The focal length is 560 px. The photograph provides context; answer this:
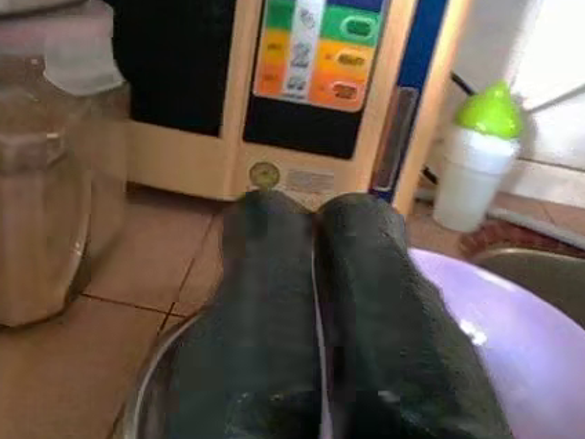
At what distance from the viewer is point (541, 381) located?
23.9cm

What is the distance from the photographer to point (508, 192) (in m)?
0.537

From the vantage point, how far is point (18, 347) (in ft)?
0.843

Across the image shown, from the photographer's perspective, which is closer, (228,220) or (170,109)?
(228,220)

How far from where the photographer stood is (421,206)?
46.9 cm

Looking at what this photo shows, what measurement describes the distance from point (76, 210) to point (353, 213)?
19.8cm

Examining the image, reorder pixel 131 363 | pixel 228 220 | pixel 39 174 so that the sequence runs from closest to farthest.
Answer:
pixel 228 220 < pixel 39 174 < pixel 131 363

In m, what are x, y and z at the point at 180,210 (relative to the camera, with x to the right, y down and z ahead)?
(-0.079, -0.006, 0.384)

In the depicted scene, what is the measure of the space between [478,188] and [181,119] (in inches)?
9.02

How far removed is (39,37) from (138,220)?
0.169 metres

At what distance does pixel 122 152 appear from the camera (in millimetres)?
294

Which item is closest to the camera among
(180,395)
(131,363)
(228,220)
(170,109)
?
(180,395)

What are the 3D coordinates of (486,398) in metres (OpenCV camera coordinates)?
(0.021, 0.020, 0.063)

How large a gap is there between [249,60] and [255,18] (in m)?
0.025

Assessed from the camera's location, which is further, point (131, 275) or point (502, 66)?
point (502, 66)

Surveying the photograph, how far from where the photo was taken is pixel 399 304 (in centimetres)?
6.8

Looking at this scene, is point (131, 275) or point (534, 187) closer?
point (131, 275)

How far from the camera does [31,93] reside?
21.5cm

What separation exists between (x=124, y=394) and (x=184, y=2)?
215mm

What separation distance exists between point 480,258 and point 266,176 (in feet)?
0.614

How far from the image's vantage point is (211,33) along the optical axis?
12.69 inches

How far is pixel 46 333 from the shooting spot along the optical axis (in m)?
0.267

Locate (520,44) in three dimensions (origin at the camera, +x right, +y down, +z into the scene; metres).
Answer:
(0.197, -0.151, 0.478)
